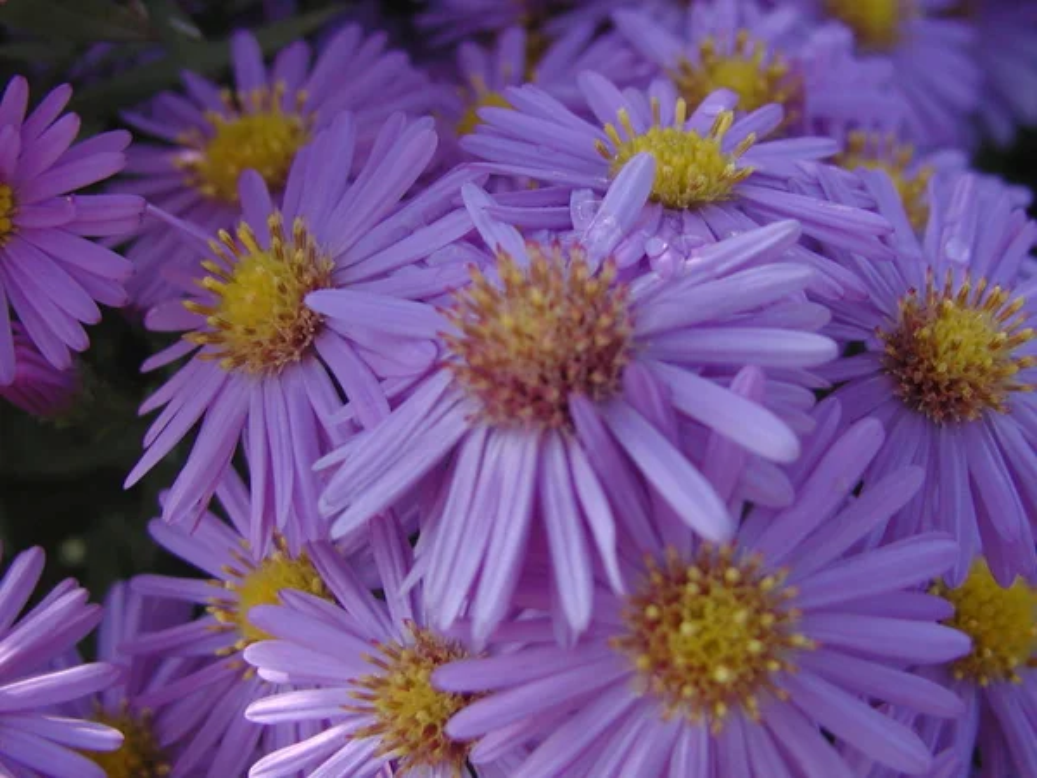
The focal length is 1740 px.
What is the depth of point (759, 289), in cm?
8.7
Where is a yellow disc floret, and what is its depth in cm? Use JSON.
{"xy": [711, 633], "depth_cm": 9.0}
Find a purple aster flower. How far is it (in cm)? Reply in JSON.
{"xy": [578, 407], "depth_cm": 8.5}
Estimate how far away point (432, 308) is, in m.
0.092
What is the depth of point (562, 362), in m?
0.088
